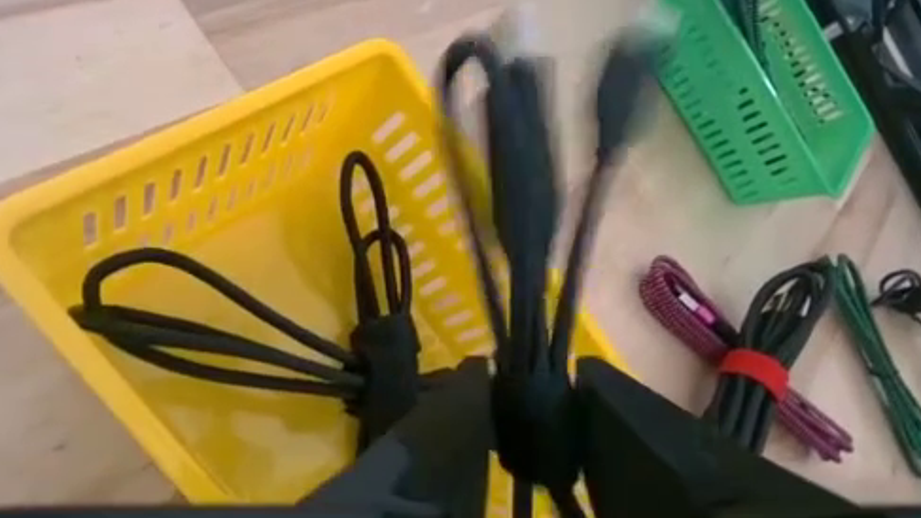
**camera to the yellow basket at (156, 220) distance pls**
14.8 cm

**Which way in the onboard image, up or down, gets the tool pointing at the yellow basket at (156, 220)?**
up

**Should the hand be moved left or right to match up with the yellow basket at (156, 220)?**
left

